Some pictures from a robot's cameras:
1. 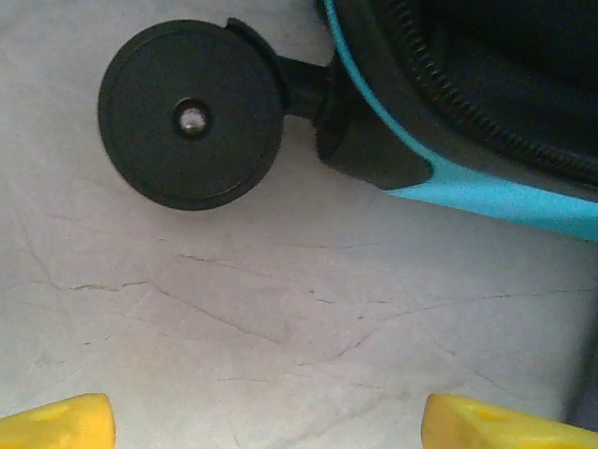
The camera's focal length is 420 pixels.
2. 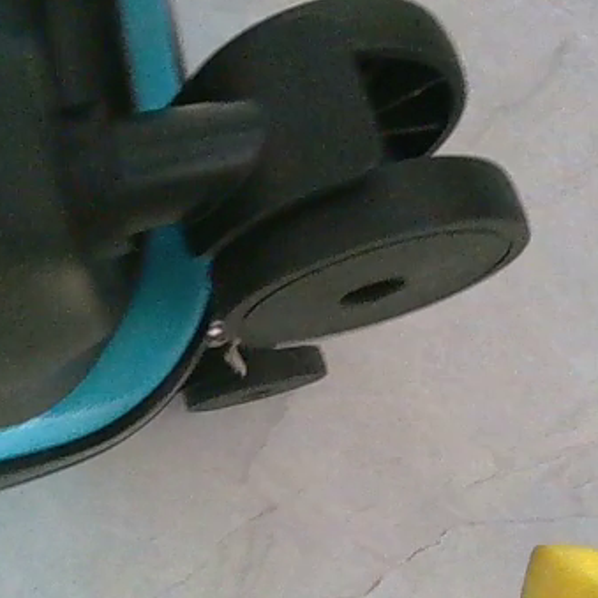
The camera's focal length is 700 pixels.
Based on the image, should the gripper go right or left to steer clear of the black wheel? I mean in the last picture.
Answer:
left
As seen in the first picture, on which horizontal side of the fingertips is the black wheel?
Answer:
left
